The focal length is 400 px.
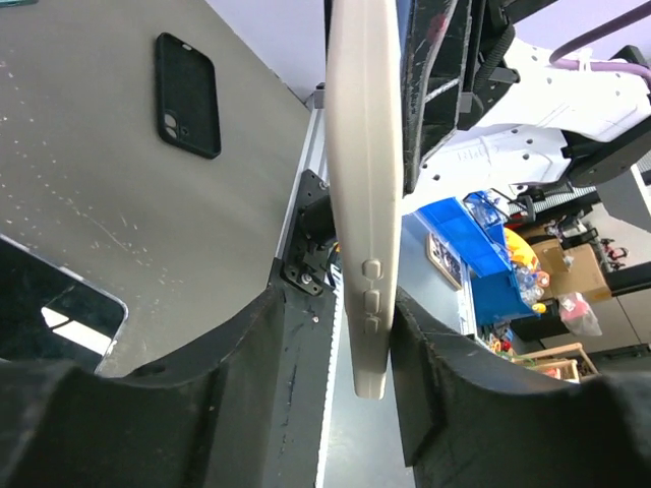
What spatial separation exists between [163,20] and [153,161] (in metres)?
0.212

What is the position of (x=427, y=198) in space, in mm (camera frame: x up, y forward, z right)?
(54, 471, 115)

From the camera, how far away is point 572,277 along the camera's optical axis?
3.828 m

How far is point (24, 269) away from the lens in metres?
0.274

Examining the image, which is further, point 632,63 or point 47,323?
point 632,63

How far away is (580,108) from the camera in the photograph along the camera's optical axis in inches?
13.98

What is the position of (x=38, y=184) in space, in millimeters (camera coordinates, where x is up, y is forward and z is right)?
(48, 311, -232)

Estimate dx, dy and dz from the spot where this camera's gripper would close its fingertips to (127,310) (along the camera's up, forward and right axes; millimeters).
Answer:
(-35, 173, -167)

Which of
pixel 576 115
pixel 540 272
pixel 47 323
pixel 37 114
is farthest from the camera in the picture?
pixel 540 272

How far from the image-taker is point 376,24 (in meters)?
0.072

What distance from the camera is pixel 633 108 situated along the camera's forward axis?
364mm

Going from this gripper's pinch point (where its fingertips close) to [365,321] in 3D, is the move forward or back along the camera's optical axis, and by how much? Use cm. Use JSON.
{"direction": "back", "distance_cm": 3.6}

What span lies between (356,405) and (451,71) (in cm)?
43.8

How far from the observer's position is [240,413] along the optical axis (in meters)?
0.088

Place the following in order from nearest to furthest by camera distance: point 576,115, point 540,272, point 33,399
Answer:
1. point 33,399
2. point 576,115
3. point 540,272

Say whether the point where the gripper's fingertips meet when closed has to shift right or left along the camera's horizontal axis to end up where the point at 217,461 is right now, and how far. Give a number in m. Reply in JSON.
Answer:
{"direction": "left", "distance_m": 0.022}

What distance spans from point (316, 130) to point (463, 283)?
20.56 inches

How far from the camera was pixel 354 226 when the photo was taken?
0.093m

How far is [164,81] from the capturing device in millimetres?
447

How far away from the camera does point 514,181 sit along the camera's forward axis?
1.512 ft

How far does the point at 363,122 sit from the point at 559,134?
17.72 inches

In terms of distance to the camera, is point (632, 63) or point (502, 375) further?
point (632, 63)

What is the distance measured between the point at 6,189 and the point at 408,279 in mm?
604

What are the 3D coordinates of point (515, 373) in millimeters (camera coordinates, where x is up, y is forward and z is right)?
(-22, 68, 32)

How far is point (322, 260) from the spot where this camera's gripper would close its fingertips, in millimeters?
396

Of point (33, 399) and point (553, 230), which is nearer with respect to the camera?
point (33, 399)

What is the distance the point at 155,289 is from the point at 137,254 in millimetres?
35
